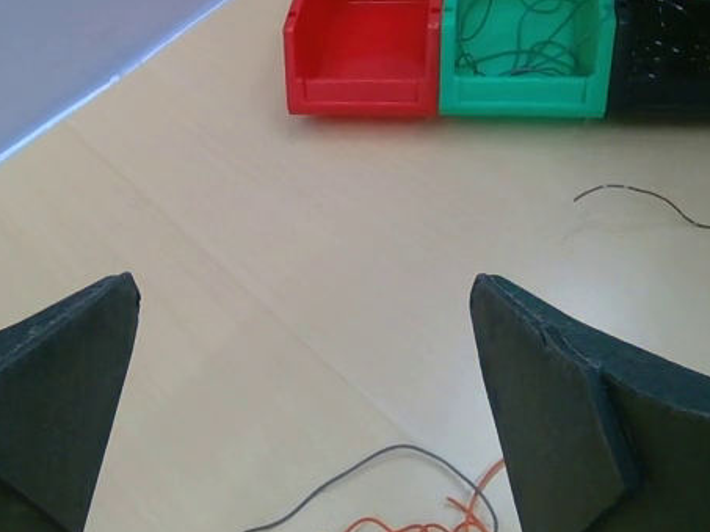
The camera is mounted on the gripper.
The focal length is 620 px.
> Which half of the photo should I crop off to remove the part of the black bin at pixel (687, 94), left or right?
right
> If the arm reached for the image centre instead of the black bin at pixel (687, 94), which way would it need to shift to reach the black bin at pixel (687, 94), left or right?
right
